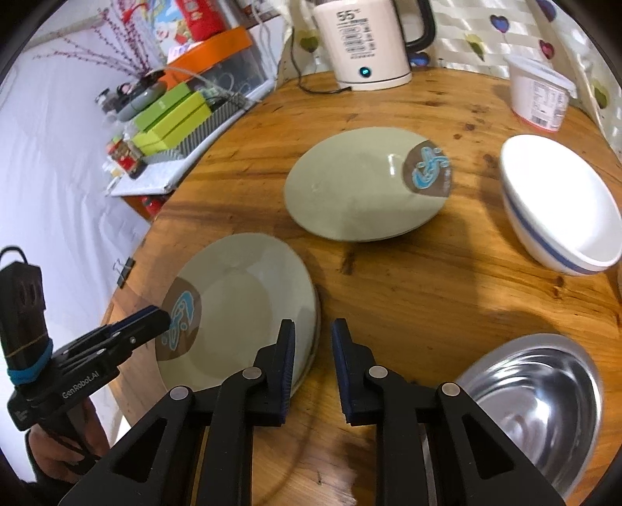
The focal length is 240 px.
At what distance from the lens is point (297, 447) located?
0.12 metres

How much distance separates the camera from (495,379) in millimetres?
80

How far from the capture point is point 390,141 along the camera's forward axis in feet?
0.68

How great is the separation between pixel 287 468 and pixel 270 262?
0.15m

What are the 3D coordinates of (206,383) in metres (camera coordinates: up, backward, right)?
(-0.088, -0.148, -0.077)

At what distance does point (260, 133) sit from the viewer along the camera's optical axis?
0.34 metres

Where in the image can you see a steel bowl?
(533,393)

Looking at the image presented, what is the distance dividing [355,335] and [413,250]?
0.07 meters

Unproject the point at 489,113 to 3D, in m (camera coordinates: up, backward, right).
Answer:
(0.209, -0.209, 0.247)

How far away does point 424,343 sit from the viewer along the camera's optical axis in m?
0.13

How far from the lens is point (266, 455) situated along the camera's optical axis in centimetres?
12.3

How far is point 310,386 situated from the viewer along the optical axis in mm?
141

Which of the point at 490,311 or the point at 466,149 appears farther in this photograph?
the point at 466,149

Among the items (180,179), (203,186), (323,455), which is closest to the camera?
(323,455)

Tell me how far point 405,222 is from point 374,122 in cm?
18.4

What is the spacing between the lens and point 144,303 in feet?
0.80

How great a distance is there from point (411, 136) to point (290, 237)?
157 mm

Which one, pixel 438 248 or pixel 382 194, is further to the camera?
pixel 382 194
